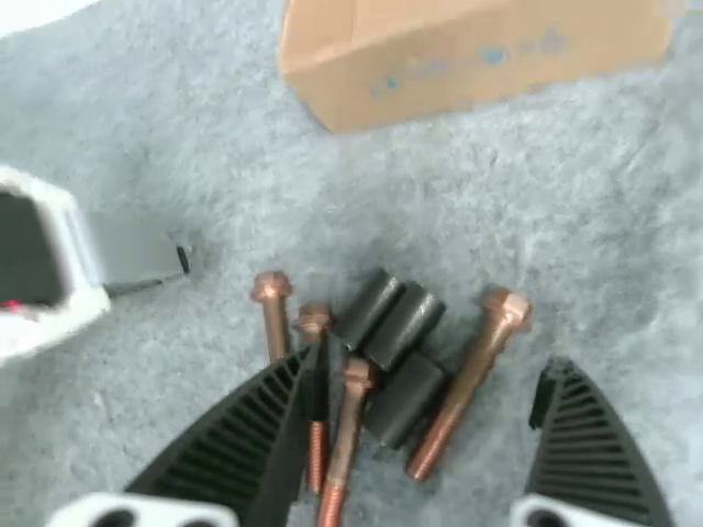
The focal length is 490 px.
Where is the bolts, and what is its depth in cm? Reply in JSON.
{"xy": [468, 367], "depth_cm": 17.5}
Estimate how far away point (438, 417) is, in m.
0.176
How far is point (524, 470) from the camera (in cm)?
16.1
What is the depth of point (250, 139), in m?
0.294
